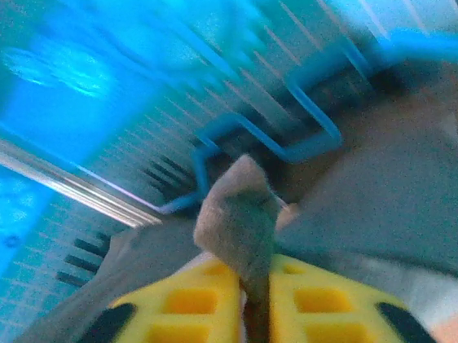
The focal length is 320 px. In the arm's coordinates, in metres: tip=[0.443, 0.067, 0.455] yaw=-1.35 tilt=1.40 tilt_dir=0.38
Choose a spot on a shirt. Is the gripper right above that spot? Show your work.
Shirt: at (244, 221)
Going straight down, the gripper lands at: (253, 269)
Error right in the image ≈ 0.013 m (measured in the arm's xy plane; from this camera angle, the point appears left of the landing spot)
Error up in the image ≈ 0.000 m
Image right, in the arm's axes = (cos(yaw), sin(yaw)) = (cos(-1.35), sin(-1.35)) = (0.219, -0.976)
Image up, in the arm's axes = (-sin(yaw), cos(yaw)) = (0.976, 0.219)
Move = error right × image right + error up × image up = 0.013 × (0.219, -0.976) + 0.000 × (0.976, 0.219) = (0.003, -0.013) m
Goal = tip + move = (0.443, 0.067) + (0.003, -0.013) = (0.446, 0.054) m
Distance to move = √(0.003² + (-0.013)²) = 0.013 m
Lined up (within 0.02 m)? 0.013 < 0.02, so yes
